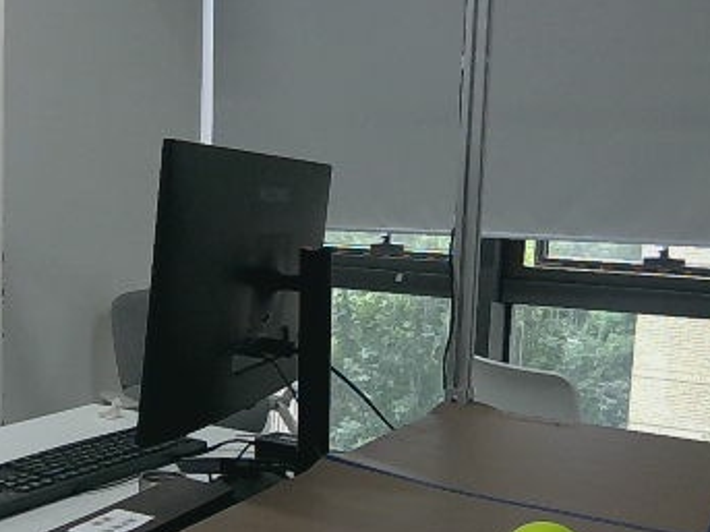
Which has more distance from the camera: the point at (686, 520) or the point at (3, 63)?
point at (3, 63)
